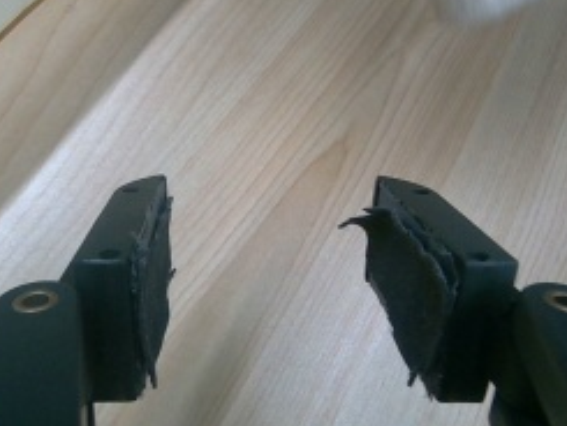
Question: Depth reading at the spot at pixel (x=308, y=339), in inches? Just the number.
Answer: 6.0

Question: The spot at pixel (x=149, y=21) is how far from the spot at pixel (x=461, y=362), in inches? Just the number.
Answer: 6.6

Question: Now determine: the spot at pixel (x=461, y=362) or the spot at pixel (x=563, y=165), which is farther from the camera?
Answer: spot at pixel (x=563, y=165)

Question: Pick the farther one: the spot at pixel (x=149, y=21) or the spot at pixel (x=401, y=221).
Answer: spot at pixel (x=149, y=21)

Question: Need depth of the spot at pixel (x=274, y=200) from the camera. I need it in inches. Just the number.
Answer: 6.6

